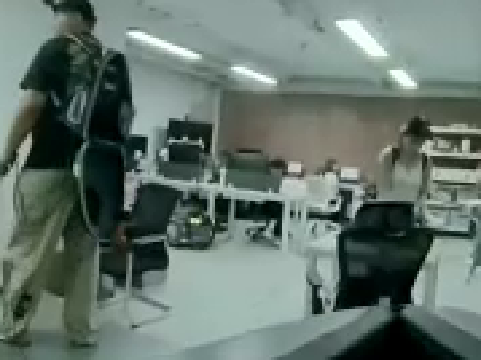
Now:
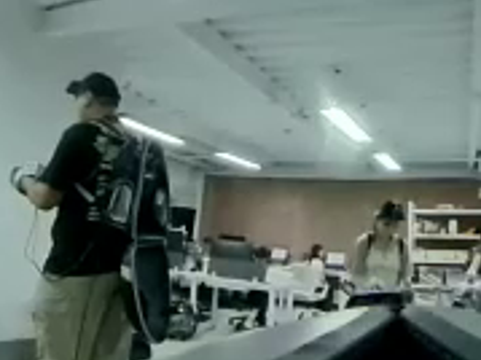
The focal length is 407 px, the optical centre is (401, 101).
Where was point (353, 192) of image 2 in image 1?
[368, 108]
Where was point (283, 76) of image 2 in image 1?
out of view
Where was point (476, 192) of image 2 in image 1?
out of view
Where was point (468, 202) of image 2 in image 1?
out of view
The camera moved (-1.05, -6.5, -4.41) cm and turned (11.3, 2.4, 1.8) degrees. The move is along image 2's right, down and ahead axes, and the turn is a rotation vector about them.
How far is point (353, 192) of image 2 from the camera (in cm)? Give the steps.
In image 1: (368, 108)
Lens distortion: small
Without the rotation = (368, 108) rotated by (-11.3, -2.4, -1.8) degrees = (351, 191)
Disparity in x = 351 − 353 = -2 px, too small to triangulate
Estimated depth ≈ 586.8 cm
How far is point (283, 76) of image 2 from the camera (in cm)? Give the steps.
In image 1: out of view, so can't triangulate
Estimated depth ≈ 403.0 cm
